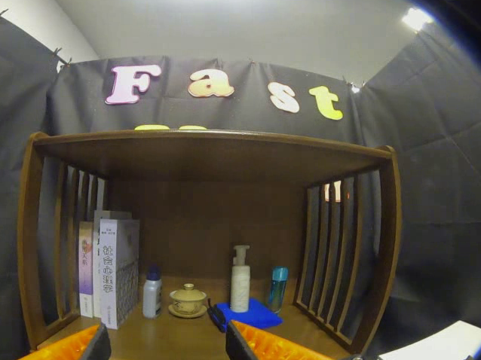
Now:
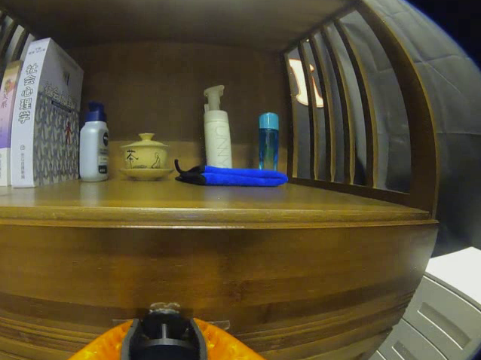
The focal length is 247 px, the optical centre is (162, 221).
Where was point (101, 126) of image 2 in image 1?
[157, 284]
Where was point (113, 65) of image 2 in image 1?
[163, 208]
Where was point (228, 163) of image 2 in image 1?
[245, 306]
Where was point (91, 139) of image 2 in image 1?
[151, 294]
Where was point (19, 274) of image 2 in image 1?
out of view
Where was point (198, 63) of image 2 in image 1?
[233, 208]
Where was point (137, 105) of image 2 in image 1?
[183, 247]
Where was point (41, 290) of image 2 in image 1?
out of view
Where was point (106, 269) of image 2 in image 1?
out of view
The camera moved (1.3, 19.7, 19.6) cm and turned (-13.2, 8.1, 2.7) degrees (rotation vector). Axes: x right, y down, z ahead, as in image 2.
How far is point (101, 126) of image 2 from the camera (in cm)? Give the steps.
Match in image 1: (157, 284)
Lens distortion: too large to triangulate
Depth by eye ≈ 33.3 cm
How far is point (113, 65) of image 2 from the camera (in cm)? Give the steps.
Match in image 1: (163, 208)
Lens distortion: too large to triangulate
Depth by eye ≈ 41.4 cm
